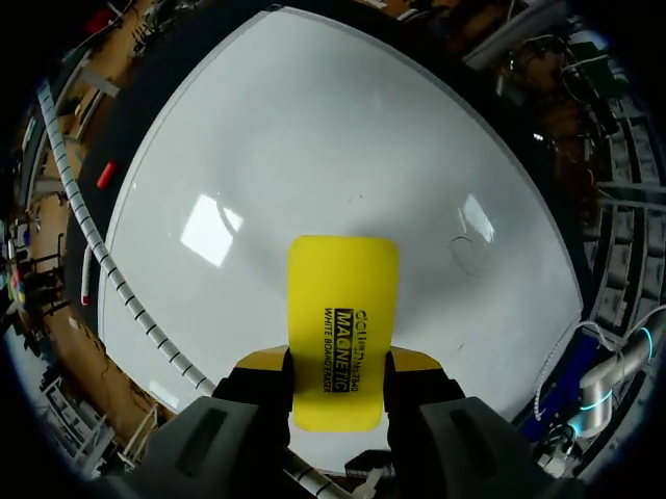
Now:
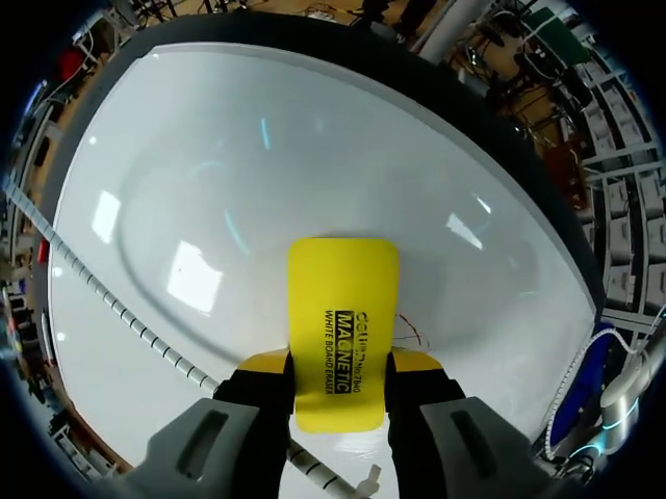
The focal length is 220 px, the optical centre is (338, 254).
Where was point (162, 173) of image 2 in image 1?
[342, 123]
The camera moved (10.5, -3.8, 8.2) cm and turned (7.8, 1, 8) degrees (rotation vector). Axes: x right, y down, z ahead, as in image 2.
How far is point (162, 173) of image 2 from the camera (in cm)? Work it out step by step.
In image 1: (342, 123)
Lens distortion: too large to triangulate
Estimated depth ≈ 10.6 cm
